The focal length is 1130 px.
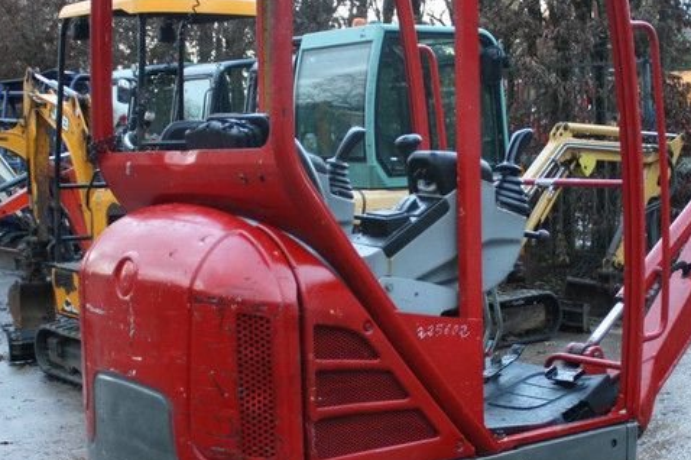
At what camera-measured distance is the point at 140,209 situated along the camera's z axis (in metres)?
3.78

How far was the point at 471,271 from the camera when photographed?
340 centimetres

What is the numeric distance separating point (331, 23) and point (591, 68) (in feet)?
9.44

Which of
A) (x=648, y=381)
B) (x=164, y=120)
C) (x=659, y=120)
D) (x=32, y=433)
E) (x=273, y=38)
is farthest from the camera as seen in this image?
(x=32, y=433)

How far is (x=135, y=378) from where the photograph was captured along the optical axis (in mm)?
3289

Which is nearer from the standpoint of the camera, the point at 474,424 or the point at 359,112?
the point at 474,424

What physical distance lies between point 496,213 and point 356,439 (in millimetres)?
903

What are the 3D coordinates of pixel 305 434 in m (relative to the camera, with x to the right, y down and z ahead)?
(-0.11, 0.56, 3.07)

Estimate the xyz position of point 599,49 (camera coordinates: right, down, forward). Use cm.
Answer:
(248, -176, 1107)

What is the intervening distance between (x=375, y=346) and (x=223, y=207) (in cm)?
61

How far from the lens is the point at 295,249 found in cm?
314

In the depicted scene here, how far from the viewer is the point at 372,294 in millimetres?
3182

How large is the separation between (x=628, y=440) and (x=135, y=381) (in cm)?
173

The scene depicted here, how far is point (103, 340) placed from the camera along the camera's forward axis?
11.4ft

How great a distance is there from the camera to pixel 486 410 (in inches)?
156

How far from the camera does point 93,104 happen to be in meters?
3.89

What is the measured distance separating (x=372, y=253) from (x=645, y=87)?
7.22 meters

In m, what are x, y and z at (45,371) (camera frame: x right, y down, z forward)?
(-2.26, 1.06, 8.57)

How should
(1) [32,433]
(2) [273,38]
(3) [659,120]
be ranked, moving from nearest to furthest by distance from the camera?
(2) [273,38]
(3) [659,120]
(1) [32,433]

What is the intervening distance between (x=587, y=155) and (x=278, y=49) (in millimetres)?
6718

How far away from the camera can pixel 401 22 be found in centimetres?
462

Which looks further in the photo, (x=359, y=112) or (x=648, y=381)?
(x=359, y=112)

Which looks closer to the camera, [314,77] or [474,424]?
[474,424]
